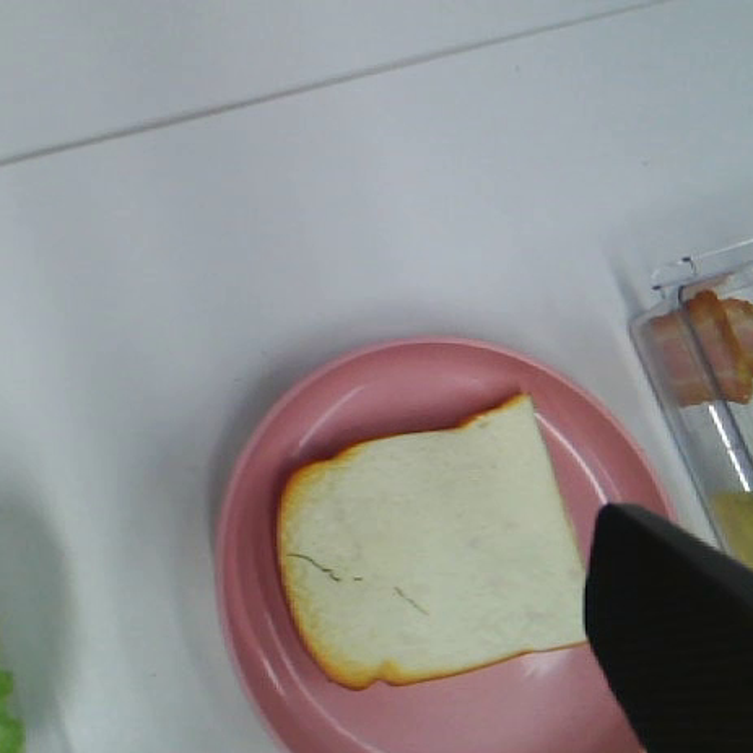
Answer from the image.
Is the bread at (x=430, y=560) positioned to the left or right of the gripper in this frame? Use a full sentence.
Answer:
To bring the tool in line with the bread at (x=430, y=560), nudge it right.
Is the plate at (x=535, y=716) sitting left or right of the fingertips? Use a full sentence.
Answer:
The plate lies to the gripper's right.
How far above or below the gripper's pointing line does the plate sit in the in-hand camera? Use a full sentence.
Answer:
The gripper's vertical error to the plate, expressed in its own frame, is 20.5cm down.
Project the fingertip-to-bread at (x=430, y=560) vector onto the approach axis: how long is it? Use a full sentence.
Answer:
Only counting the approach direction, the bread at (x=430, y=560) is forward of the fingertip plane by 18.7cm.
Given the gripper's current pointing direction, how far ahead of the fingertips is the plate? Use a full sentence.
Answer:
The forward distance from the fingertips along the gripper's axis to the plate is 17.6cm.
